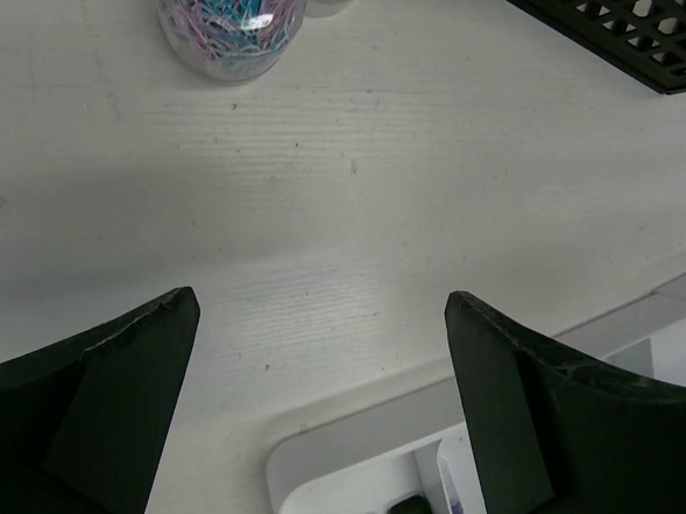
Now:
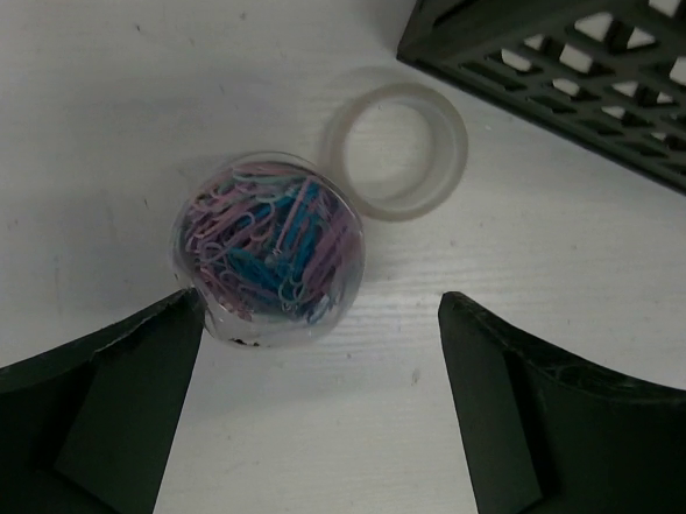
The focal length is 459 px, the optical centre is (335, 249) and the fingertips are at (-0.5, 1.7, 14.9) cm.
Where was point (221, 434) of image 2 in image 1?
[187, 221]
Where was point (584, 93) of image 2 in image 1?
out of view
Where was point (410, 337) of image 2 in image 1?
[347, 130]
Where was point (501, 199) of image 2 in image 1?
[407, 11]
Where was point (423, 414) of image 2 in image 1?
[363, 203]
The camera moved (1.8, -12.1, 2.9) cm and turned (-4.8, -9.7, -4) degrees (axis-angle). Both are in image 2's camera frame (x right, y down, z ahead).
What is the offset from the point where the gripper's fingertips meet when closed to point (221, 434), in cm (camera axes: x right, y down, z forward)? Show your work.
Match in image 1: (187, 221)
Lens distortion: small
Without the rotation = (187, 221) rotated by (4.8, 9.7, 4) degrees = (272, 177)
Disparity in y = 177 − 434 = -257 px
Pixels from centre = 177 − 249 = -72 px
Depth = (focal length × move down − pixels from centre × move ahead) / disparity = (459 × (-12.1) − (-72) × 2.9) / (-257) = (-5553.9 − (-208.8)) / (-257) = -5345.1 / (-257) = 20.8 cm
Right of the camera = (x − centre x) × depth / focal length = (221 − 335) × 20.8 / 459 = -5.2 cm
Down from the camera = (y − centre y) × depth / focal length = (434 − 249) × 20.8 / 459 = 8.4 cm
Offset = (right, down, depth) − fingertips = (-5.2, 8.4, 20.8) − (-0.5, 1.7, 14.9) = (-4.7, 6.7, 5.9) cm
Between the fingers? no
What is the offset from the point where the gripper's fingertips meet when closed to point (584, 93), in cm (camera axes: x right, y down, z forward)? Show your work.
Match in image 1: out of view, so can't triangulate
Depth ≈ 14.8 cm
Right of the camera = (x − centre x) × depth / focal length = (584 − 335) × 14.8 / 459 = 8.0 cm
Down from the camera = (y − centre y) × depth / focal length = (93 − 249) × 14.8 / 459 = -5.0 cm
Offset = (right, down, depth) − fingertips = (8.0, -5.0, 14.8) − (-0.5, 1.7, 14.9) = (8.5, -6.7, -0.1) cm
Between the fingers? no
